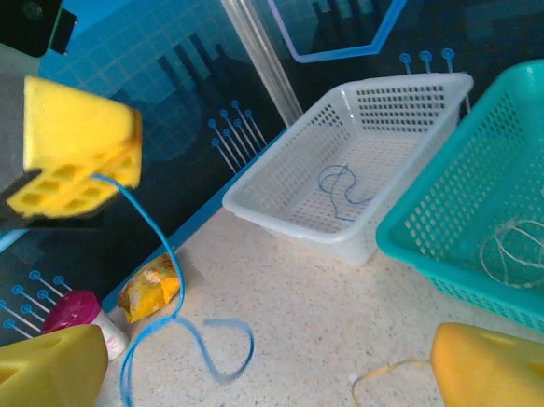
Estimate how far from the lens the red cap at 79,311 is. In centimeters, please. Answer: The camera is 52.7cm from the red cap at 79,311.
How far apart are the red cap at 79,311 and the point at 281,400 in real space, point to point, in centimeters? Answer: Just about 32.4cm.
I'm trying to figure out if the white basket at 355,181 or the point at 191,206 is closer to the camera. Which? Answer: The nearer one is the white basket at 355,181.
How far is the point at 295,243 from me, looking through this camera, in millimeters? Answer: Depth: 588mm.
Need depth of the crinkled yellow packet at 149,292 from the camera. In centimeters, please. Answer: 59.9cm.
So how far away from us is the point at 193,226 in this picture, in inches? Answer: Roughly 31.1in.
